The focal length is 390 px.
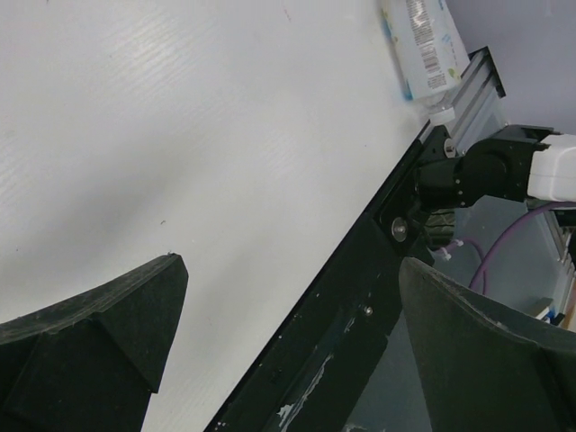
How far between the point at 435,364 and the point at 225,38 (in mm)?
322

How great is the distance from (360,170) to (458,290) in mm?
347

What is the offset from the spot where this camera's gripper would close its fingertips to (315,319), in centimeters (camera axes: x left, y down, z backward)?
(-2.7, 8.5, -24.1)

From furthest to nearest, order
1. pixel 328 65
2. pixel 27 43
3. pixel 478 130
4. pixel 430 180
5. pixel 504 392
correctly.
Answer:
pixel 478 130, pixel 430 180, pixel 328 65, pixel 27 43, pixel 504 392

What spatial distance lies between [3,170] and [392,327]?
1.317 feet

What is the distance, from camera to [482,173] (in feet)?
1.312

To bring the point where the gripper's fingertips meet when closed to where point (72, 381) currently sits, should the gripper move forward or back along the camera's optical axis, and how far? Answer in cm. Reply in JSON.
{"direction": "back", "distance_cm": 7.0}

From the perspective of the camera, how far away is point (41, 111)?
25.9cm

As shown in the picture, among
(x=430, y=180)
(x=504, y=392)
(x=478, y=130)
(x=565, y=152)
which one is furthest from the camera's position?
(x=478, y=130)

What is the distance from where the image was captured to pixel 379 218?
445mm

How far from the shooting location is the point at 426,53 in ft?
1.462

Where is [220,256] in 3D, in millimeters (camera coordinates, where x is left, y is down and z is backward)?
(56, 34, -332)

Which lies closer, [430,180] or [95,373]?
[95,373]

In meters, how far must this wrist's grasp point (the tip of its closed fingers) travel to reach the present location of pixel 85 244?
0.185

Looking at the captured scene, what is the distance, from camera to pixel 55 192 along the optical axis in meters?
0.261

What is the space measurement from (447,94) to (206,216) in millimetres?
328

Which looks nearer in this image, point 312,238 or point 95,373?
point 95,373

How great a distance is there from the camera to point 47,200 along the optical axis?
258mm

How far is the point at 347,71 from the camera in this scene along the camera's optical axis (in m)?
0.435

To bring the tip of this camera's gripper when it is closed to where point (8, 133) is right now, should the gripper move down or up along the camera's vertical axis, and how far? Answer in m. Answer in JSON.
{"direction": "up", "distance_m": 0.069}

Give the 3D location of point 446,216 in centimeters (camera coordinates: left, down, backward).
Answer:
(-22.0, 0.1, -53.0)

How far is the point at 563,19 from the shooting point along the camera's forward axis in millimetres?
551

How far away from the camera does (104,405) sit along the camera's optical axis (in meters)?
0.092

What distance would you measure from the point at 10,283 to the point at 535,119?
771 mm

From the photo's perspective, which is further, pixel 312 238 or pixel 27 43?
pixel 312 238

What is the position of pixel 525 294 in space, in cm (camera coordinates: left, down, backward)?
(-44.1, 14.6, -70.1)

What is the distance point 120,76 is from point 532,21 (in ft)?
1.974
